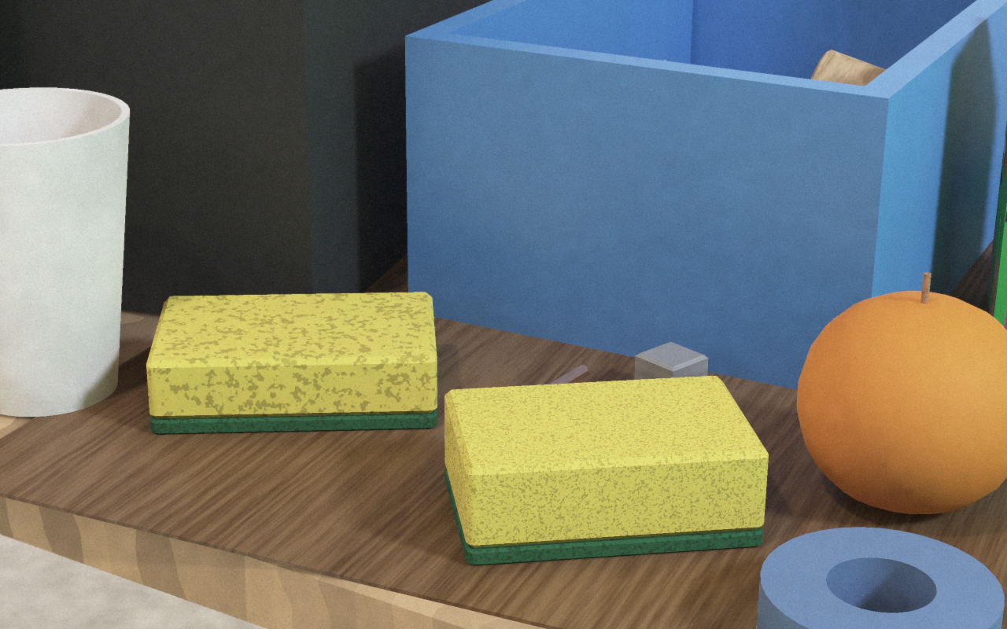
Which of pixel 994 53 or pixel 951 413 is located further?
pixel 994 53

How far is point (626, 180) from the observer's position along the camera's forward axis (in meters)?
0.723

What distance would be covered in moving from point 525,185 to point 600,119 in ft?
0.148

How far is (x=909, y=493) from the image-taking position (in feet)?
1.957

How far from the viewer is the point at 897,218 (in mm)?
706

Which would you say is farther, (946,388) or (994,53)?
(994,53)

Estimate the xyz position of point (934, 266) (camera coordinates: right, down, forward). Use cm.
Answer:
(18.2, -2.0, 77.9)

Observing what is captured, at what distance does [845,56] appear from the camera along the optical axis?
2.554 ft

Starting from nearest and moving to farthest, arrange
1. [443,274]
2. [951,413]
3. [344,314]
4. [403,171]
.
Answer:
[951,413] < [344,314] < [443,274] < [403,171]

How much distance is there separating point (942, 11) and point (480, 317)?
32.0cm

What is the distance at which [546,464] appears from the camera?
580 millimetres

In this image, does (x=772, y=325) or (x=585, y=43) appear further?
(x=585, y=43)

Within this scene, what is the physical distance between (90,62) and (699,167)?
0.827 ft

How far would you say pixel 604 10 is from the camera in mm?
891

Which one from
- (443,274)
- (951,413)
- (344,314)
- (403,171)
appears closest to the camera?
(951,413)

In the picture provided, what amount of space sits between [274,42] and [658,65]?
0.150m

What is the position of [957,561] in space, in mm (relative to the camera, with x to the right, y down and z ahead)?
(136, 74, 556)

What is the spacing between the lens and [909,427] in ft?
1.919

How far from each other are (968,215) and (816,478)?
22.5 cm

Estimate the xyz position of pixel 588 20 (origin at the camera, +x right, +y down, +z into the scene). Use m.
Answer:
(0.040, -0.139, 0.876)

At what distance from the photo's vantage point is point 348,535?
608 mm

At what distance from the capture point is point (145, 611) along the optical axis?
1985 millimetres

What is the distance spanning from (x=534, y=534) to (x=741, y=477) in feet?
0.225
